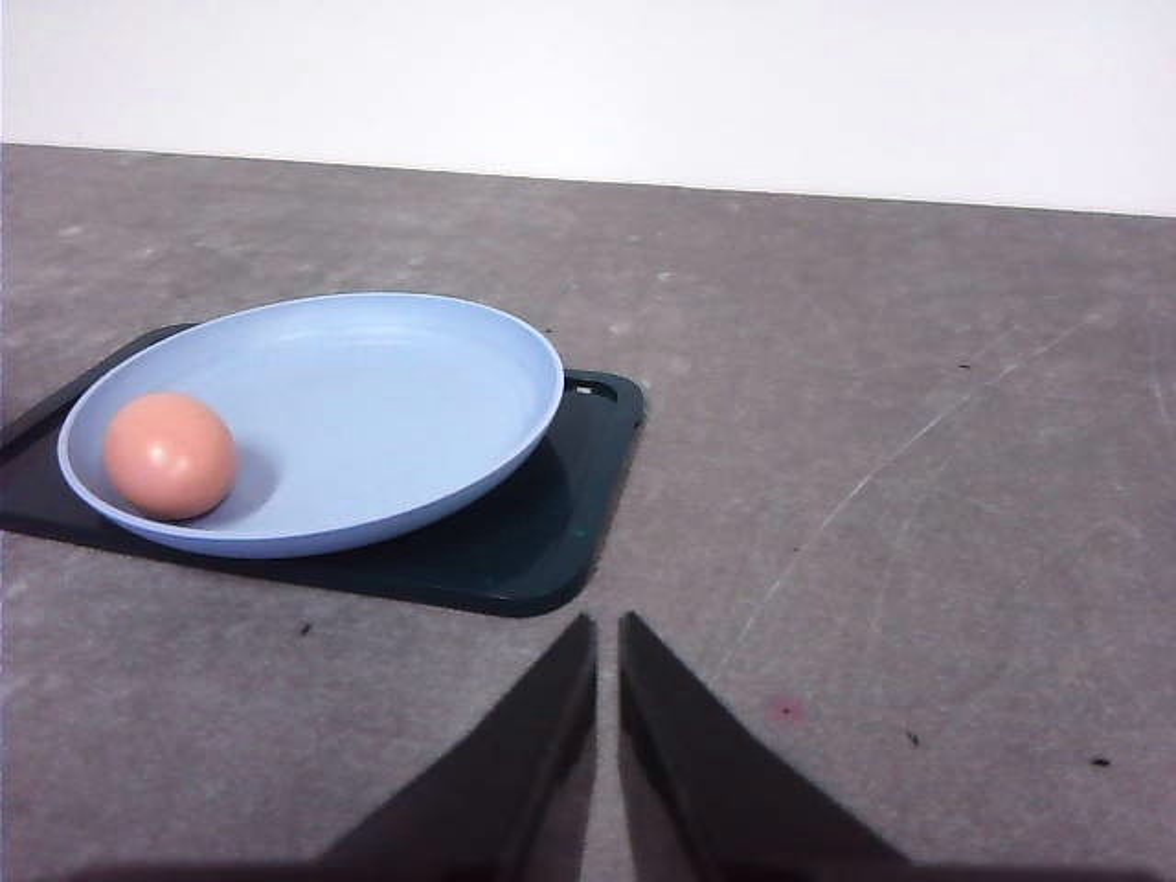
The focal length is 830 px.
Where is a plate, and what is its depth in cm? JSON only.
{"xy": [377, 408], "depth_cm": 38.1}
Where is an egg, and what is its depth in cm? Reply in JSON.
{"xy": [169, 451], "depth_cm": 29.6}
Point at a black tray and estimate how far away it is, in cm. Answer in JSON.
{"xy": [511, 555], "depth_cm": 30.5}
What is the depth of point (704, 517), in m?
0.334
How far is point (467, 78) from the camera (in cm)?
69.2
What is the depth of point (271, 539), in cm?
27.6
